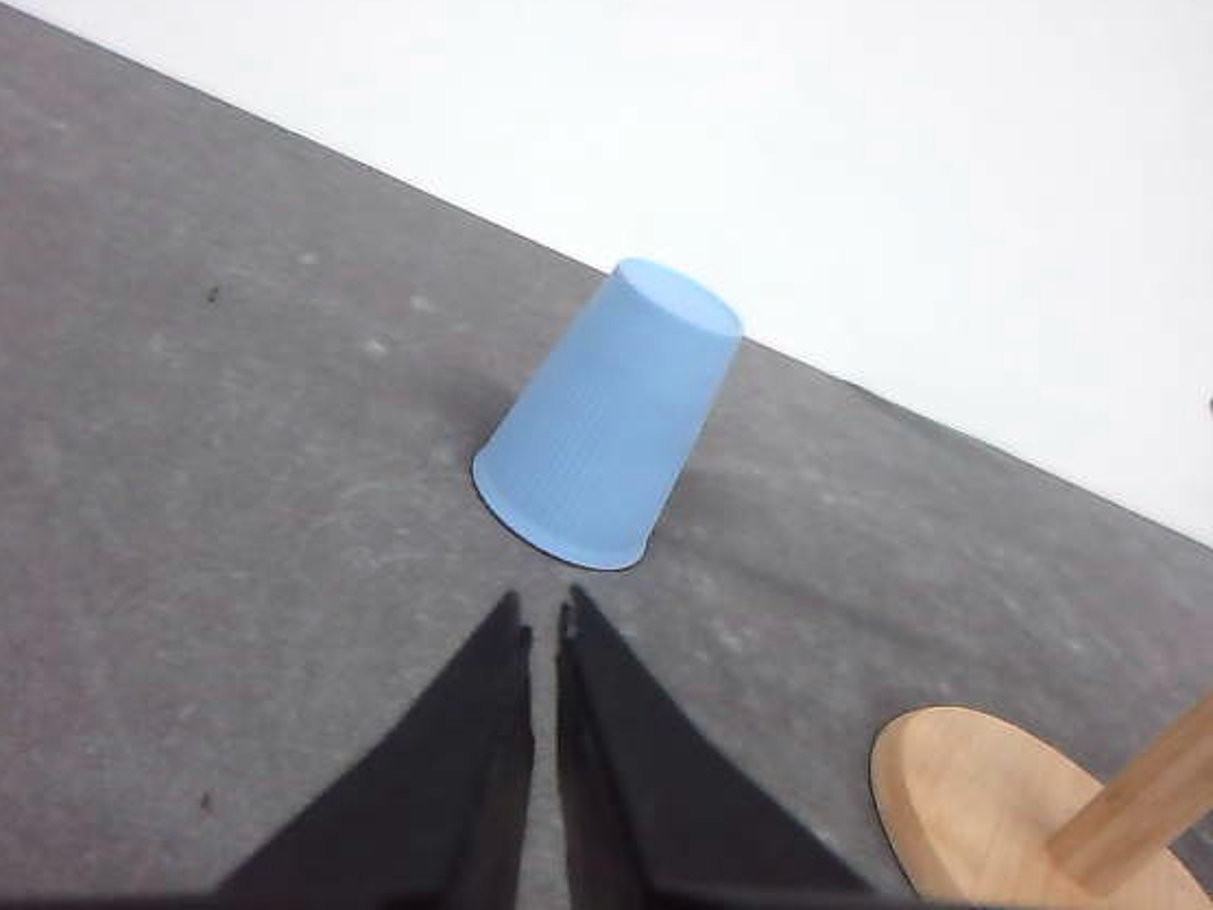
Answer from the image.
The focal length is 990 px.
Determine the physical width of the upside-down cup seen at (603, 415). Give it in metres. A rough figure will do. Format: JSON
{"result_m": 0.07}
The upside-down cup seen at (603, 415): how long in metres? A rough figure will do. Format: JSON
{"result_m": 0.13}
